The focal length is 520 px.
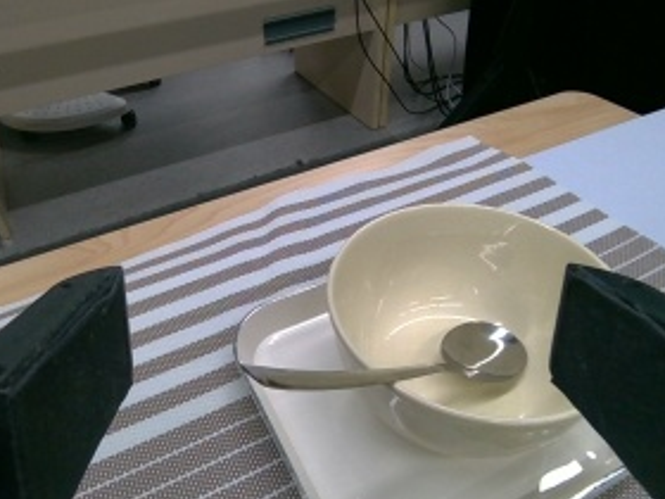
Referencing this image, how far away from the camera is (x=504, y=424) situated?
0.17 meters

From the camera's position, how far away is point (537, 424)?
0.574ft

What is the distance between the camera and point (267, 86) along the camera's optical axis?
1.97 meters

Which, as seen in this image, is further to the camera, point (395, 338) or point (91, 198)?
point (91, 198)

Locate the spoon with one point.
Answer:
(352, 374)

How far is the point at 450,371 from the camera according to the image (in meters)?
0.26

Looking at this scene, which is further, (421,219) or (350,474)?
(421,219)

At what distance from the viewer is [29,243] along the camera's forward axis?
1.27 meters

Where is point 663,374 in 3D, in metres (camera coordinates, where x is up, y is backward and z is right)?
(-0.017, -0.075, 0.046)

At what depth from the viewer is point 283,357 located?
0.885ft

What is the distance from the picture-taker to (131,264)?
0.34 metres

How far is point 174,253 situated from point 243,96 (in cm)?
168.4

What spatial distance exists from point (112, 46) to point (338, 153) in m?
0.71

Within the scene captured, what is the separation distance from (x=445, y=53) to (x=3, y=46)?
1277 mm

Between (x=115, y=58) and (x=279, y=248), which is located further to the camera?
(x=115, y=58)

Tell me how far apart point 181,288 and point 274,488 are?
137 mm

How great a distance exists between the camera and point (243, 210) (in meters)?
0.40

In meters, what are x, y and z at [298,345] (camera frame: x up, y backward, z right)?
(-0.052, -0.277, -0.019)
